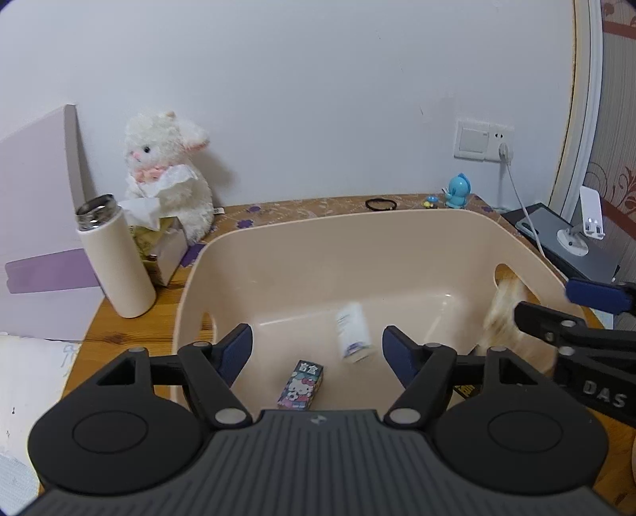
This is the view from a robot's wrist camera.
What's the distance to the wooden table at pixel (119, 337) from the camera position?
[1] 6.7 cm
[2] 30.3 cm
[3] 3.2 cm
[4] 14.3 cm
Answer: [2] 30.3 cm
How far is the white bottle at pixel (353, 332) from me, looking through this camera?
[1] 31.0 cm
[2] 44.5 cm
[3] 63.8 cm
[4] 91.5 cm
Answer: [1] 31.0 cm
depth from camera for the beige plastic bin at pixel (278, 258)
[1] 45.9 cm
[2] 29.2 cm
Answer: [2] 29.2 cm
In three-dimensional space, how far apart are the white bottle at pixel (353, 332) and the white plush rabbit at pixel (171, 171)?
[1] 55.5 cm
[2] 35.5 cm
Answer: [2] 35.5 cm
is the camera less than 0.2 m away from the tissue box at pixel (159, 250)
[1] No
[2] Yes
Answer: [1] No
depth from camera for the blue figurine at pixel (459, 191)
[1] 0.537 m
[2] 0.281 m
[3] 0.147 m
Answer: [1] 0.537 m
